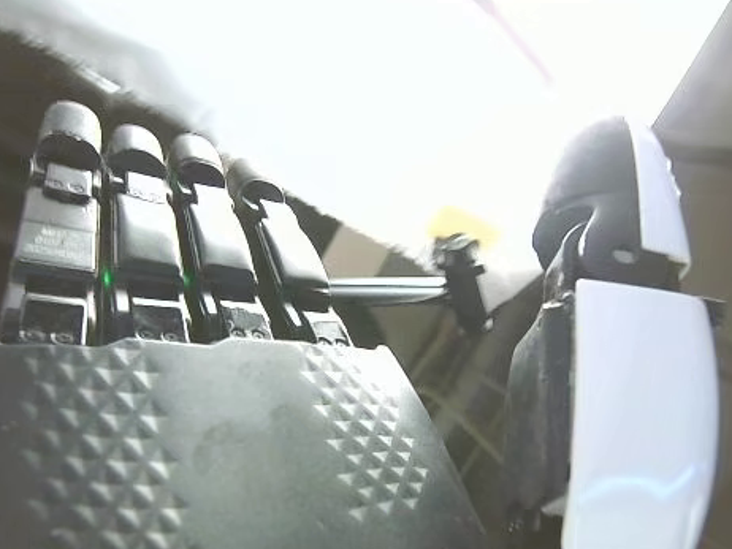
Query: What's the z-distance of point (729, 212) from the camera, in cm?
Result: about 181.6 centimeters
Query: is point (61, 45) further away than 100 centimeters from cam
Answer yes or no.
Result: no
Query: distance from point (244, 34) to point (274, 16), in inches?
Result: about 1.2 inches
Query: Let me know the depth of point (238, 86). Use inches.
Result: about 20.3 inches
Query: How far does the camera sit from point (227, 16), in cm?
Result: about 48.0 centimeters
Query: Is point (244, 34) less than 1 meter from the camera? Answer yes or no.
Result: yes
